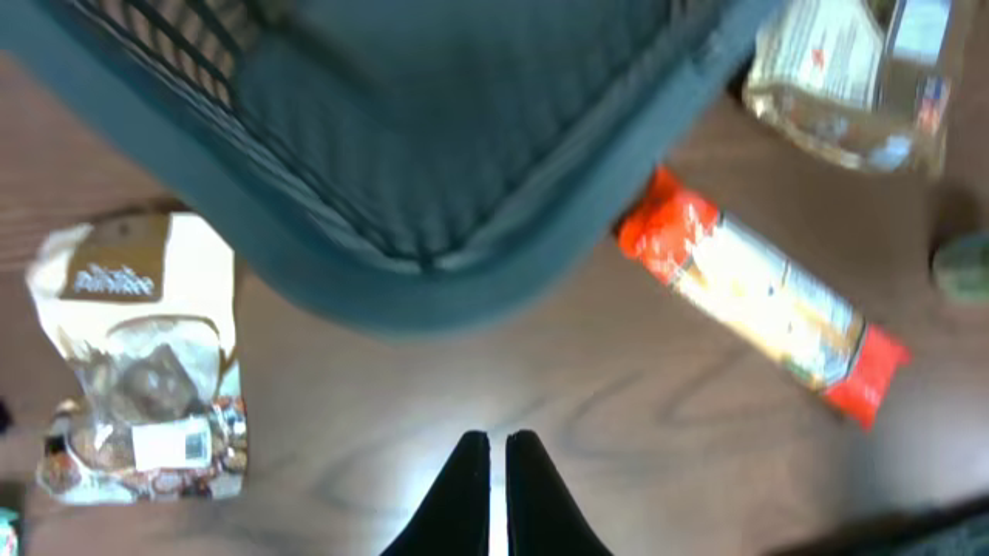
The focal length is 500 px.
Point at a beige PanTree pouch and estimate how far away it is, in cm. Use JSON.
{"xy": [132, 272], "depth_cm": 35.6}
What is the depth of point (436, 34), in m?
0.433
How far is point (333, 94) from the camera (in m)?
0.411
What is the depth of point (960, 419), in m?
0.514
